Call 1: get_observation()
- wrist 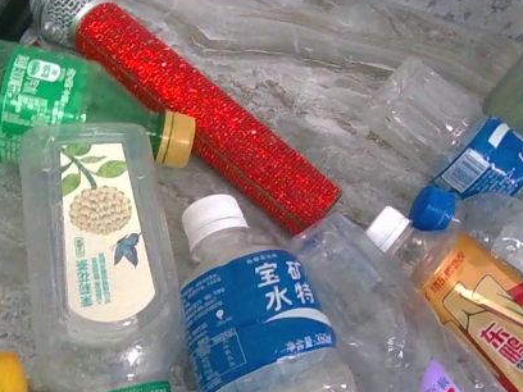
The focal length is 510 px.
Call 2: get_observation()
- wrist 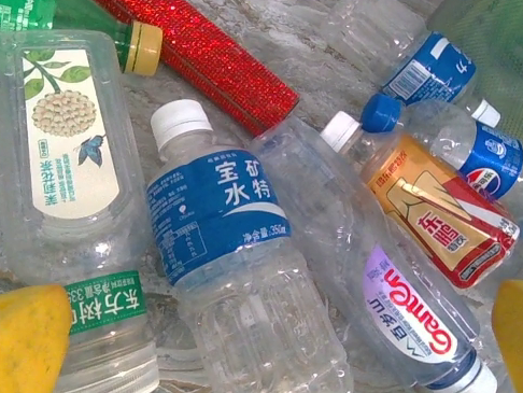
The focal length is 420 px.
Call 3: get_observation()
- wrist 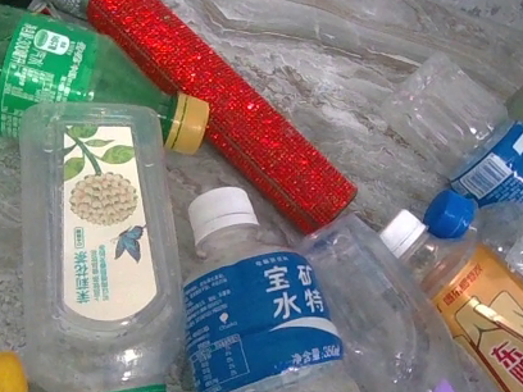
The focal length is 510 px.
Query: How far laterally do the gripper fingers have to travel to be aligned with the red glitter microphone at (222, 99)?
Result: left: 2.8 centimetres
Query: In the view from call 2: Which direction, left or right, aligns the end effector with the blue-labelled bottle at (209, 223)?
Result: left
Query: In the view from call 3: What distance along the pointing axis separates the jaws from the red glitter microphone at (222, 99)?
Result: approx. 20.1 centimetres
